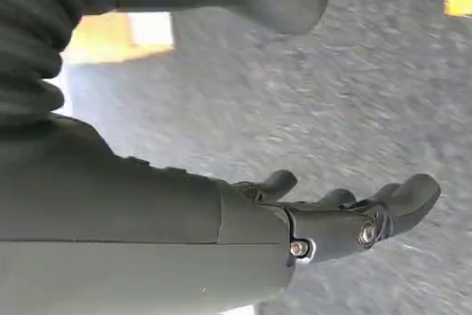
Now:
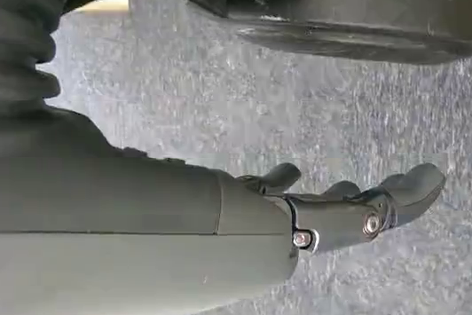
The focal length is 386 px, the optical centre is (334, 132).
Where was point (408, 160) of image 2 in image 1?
[471, 159]
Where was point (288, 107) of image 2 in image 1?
[334, 121]
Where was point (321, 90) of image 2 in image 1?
[367, 98]
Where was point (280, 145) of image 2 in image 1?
[329, 161]
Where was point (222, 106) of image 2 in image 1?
[267, 129]
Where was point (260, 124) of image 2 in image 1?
[306, 143]
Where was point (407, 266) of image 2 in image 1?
out of view
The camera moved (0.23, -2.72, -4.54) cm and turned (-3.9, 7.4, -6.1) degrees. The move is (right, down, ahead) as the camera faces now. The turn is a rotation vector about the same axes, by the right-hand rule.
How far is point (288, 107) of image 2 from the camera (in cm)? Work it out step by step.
Match in image 1: (334, 121)
Lens distortion: small
Corrected for the turn = (334, 121) rotated by (3.9, -7.4, 6.1) degrees = (286, 92)
Disparity in y = 92 - 107 = -15 px
Pixels from centre = 92 - 132 = -40 px
Depth = (focal length * move down - pixels from centre * move ahead) / disparity = (386 * (-2.72) - (-40) * (-4.54)) / (-15) = (-1049.92 - 181.6) / (-15) = -1231.52 / (-15) = 82.1 cm
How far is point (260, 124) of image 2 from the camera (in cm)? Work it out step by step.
Match in image 1: (306, 143)
Lens distortion: small
Corrected for the turn = (306, 143) rotated by (3.9, -7.4, 6.1) degrees = (256, 111)
Disparity in y = 111 - 124 = -13 px
Pixels from centre = 111 - 132 = -21 px
Depth = (focal length * move down - pixels from centre * move ahead) / disparity = (386 * (-2.72) - (-21) * (-4.54)) / (-13) = (-1049.92 - 95.34) / (-13) = -1145.26 / (-13) = 88.1 cm
